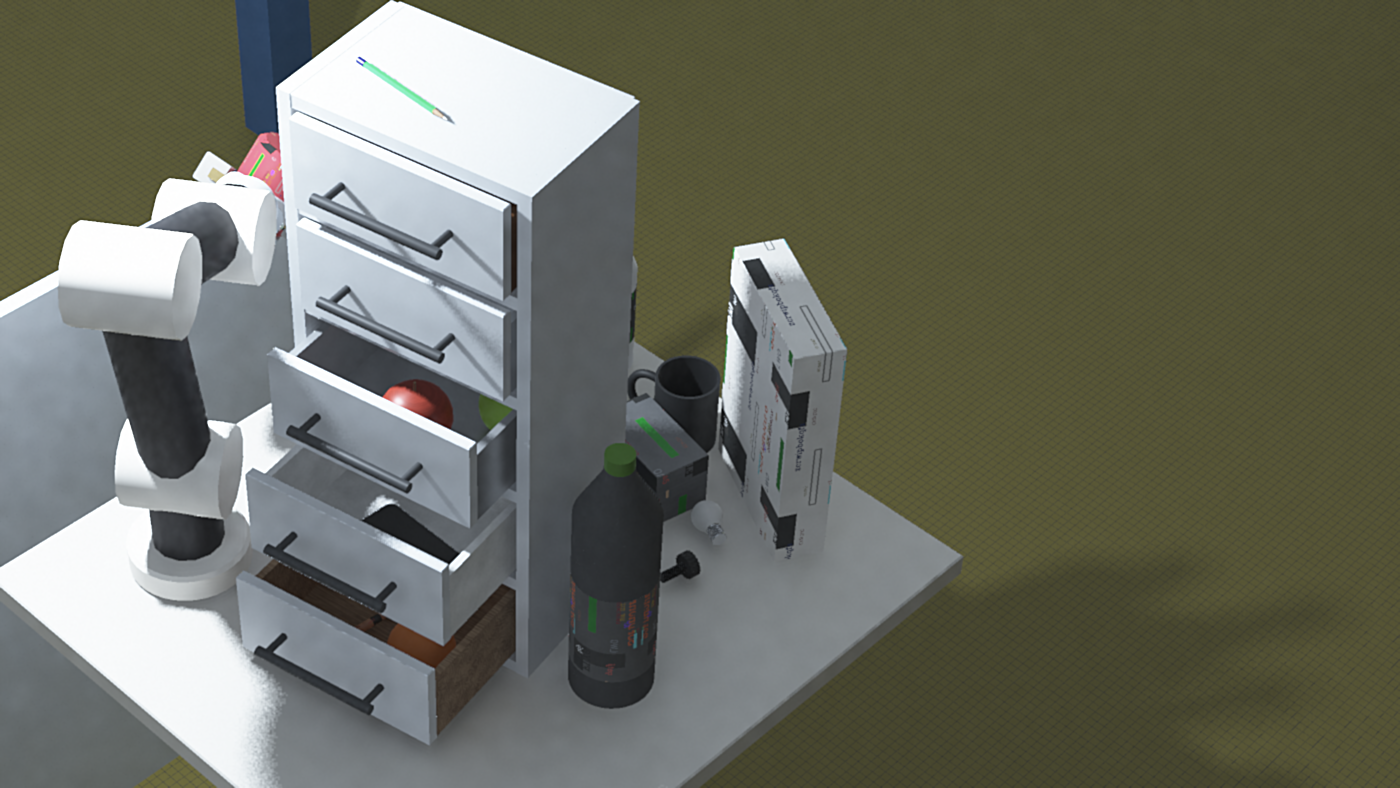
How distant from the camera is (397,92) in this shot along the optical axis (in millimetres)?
2310

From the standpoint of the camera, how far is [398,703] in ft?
8.242

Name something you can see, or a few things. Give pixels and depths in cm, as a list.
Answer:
- bottle (614, 584): 247.3 cm
- bulb (709, 520): 276.1 cm

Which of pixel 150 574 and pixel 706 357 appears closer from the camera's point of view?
pixel 150 574

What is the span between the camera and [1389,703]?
3.665 meters

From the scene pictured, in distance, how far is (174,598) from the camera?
2.666 m

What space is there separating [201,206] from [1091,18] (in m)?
2.701

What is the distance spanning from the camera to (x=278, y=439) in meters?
2.859

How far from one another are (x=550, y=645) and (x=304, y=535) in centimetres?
30.0

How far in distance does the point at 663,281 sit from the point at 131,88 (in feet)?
3.505

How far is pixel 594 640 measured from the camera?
99.66 inches

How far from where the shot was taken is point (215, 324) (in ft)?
10.163

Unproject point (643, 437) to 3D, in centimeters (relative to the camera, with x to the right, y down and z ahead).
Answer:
(-6.1, 4.7, 278.6)

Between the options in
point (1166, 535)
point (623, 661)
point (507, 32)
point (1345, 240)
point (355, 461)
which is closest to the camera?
point (355, 461)

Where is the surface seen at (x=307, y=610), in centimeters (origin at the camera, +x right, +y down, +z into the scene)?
(-38.1, 21.0, 251.2)

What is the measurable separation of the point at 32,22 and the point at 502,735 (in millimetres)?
2618

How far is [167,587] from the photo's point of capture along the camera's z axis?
265.7cm

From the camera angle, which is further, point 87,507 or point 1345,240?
point 1345,240
